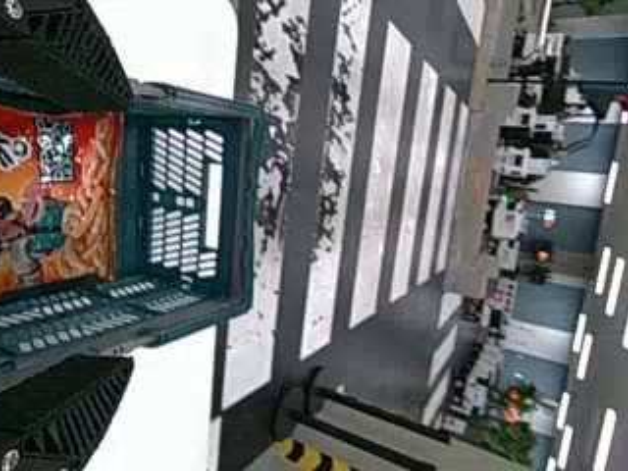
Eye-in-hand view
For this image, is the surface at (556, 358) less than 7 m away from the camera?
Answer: No.
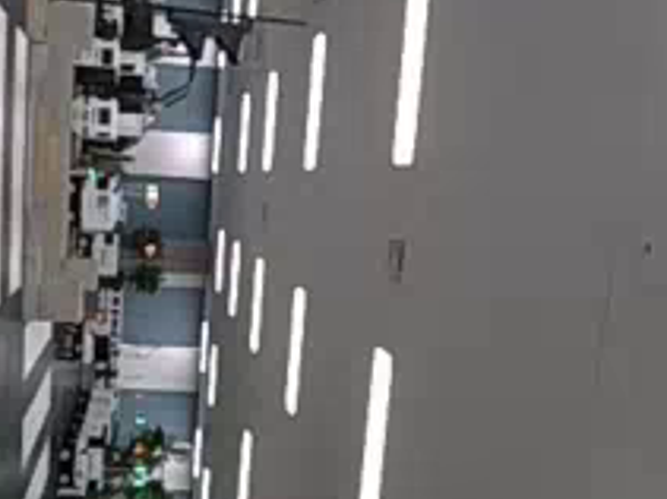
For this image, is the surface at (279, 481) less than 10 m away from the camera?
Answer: Yes.
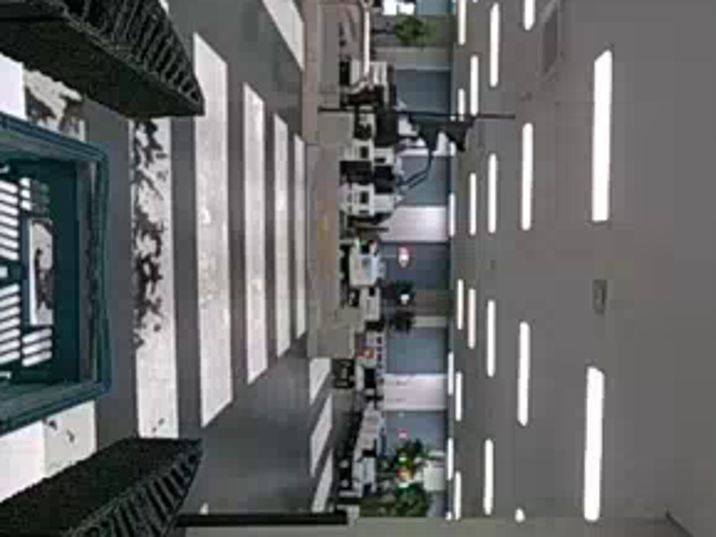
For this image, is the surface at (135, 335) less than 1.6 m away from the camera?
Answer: No.
